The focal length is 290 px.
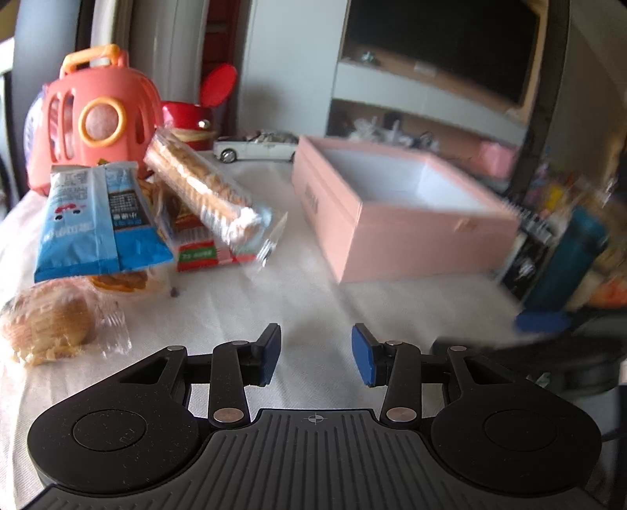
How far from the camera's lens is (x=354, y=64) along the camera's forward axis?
49.51 inches

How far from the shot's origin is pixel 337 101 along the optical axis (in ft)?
5.065

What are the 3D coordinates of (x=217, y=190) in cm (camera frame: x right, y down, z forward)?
(-7.4, -5.3, 21.5)

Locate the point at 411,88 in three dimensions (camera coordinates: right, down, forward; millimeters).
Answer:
(563, -977, 1418)

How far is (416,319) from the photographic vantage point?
0.208m

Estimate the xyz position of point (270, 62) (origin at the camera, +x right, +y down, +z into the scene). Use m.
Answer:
(-0.203, -0.927, 1.154)

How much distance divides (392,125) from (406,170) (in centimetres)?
169.7

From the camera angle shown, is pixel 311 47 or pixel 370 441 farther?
pixel 311 47

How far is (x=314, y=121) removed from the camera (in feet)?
4.578

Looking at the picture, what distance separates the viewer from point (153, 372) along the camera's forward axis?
7.8cm

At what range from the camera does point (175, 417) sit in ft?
0.181

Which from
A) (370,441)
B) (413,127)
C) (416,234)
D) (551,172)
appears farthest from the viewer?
(551,172)

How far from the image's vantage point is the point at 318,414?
62 millimetres

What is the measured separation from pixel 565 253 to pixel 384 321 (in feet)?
1.045

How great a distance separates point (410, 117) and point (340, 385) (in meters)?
2.092

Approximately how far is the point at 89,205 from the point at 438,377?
0.227 meters

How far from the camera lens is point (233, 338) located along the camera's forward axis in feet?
0.564

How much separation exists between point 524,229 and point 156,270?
0.503 metres

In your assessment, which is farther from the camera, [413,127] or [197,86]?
[413,127]

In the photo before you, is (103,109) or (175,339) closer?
(175,339)

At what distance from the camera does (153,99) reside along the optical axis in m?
0.293

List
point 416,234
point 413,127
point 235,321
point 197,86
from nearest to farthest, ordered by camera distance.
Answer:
point 235,321, point 416,234, point 197,86, point 413,127

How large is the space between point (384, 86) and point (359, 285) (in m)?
1.533
